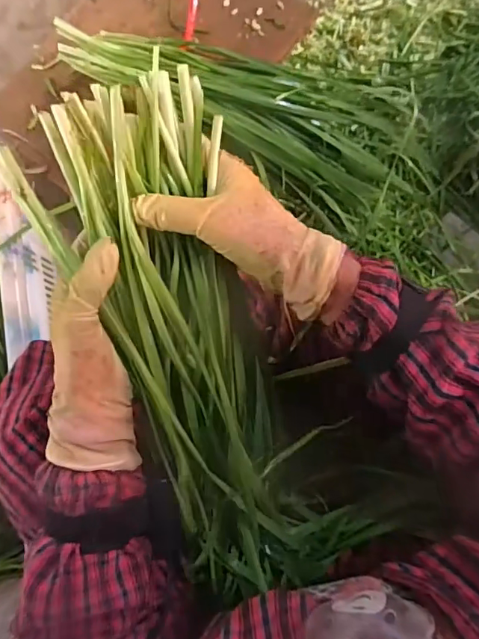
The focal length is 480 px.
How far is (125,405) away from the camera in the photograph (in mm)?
353

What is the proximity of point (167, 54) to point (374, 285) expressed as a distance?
532 mm

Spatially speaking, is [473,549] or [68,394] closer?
[473,549]

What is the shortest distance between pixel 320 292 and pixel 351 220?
40.8 centimetres

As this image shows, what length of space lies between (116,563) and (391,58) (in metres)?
0.961

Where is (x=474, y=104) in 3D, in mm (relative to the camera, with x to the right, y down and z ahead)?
(399, -365, 816)

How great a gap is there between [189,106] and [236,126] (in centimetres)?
34.4

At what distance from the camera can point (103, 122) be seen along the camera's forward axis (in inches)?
11.66

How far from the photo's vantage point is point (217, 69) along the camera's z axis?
65.1 centimetres

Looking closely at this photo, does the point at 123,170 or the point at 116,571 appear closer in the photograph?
the point at 123,170

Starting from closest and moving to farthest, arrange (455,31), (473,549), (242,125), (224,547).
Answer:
1. (473,549)
2. (224,547)
3. (242,125)
4. (455,31)

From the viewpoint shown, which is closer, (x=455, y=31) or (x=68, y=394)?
(x=68, y=394)

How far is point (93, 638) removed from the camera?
0.332m

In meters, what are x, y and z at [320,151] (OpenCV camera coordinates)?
(0.112, -0.232, 0.665)

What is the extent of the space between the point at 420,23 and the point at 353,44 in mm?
130

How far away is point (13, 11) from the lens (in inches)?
42.54

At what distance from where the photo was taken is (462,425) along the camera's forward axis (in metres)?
0.321

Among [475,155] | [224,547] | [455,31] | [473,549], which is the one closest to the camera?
[473,549]

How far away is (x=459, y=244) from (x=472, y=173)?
12.1cm

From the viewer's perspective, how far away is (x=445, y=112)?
0.853m

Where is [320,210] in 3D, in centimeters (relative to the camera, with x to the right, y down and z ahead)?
(11.5, -15.4, 67.7)

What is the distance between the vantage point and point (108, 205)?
0.320 metres

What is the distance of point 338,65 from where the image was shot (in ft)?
3.092
